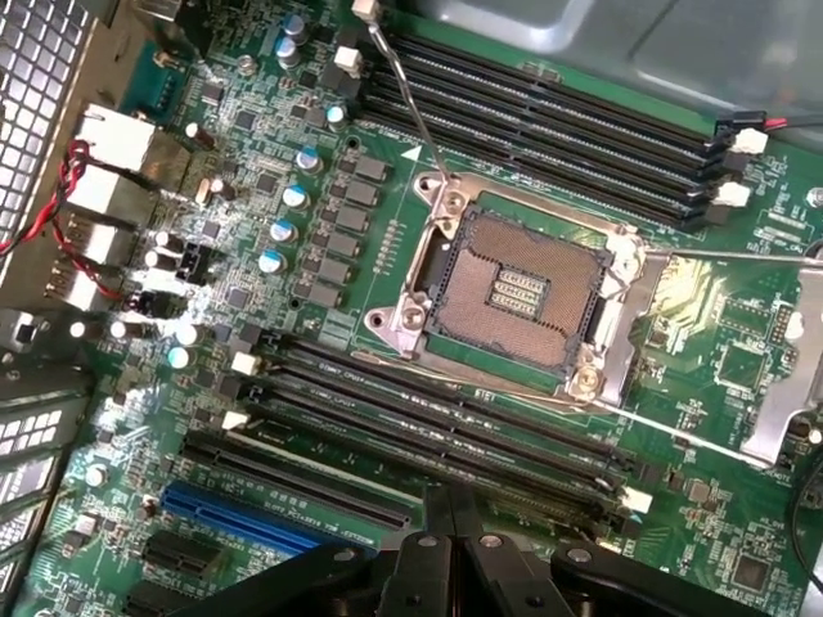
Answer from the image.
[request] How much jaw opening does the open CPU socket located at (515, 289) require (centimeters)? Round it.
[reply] 8 centimeters, roughly.
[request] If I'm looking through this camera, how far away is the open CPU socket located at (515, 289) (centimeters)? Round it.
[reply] Roughly 20 centimeters.
